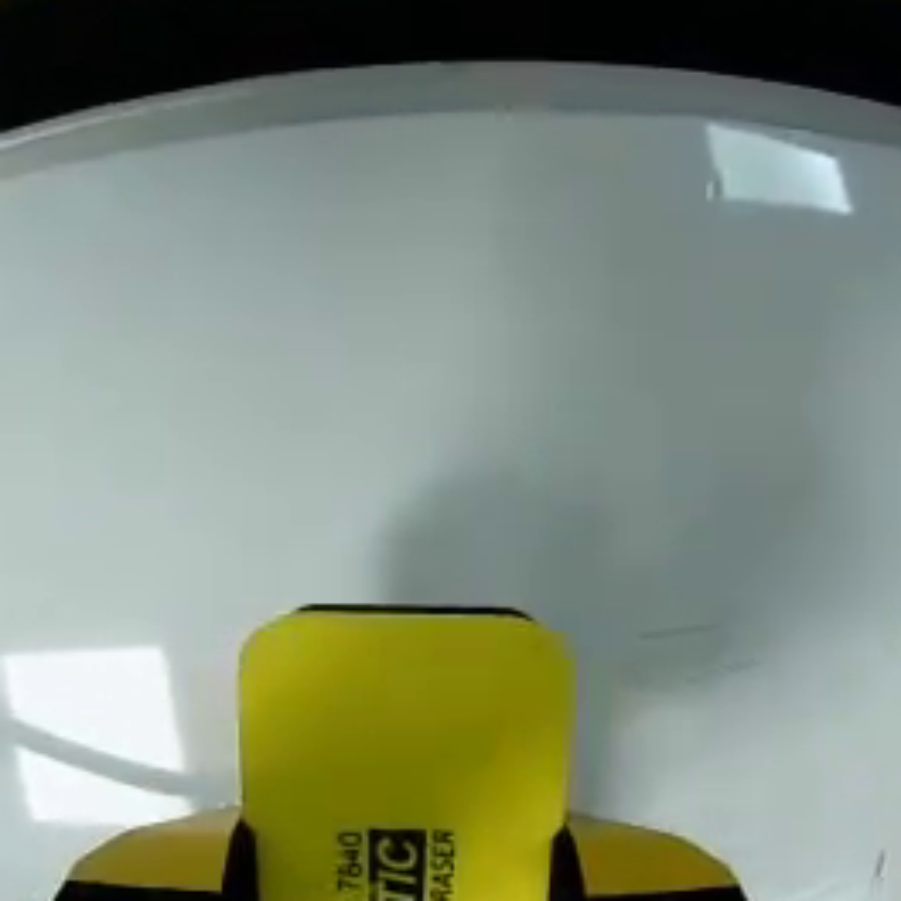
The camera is 16.4 cm above the table.
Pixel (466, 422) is 0.0 cm above the table.
